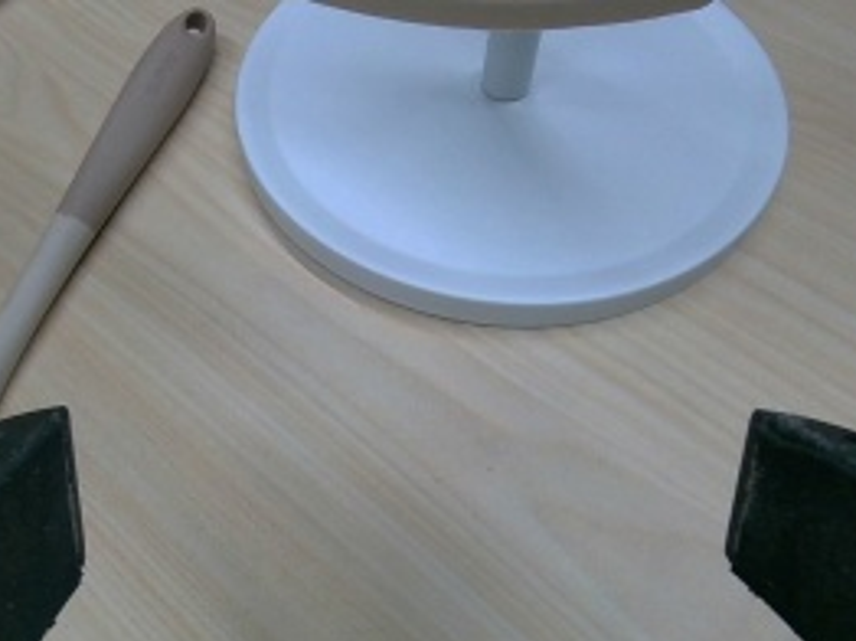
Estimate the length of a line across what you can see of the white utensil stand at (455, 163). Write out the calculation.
Real size ≈ 19.1 cm
Edge pixels: (249, 162), (782, 166)
Apparent size = √((782 - 249)² + (166 - 162)²) = 533 px
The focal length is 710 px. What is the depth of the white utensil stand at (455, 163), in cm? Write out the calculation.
Distance from the camera = focal length × real size / apparent size = 710 × 19.1 / 533 = 25.4 cm
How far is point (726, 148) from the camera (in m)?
0.254
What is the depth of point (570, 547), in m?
0.203
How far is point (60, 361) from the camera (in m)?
0.238
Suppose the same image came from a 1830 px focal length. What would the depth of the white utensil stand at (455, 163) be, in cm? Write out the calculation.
Distance from the camera = focal length × real size / apparent size = 1830 × 19.1 / 533 = 65.6 cm
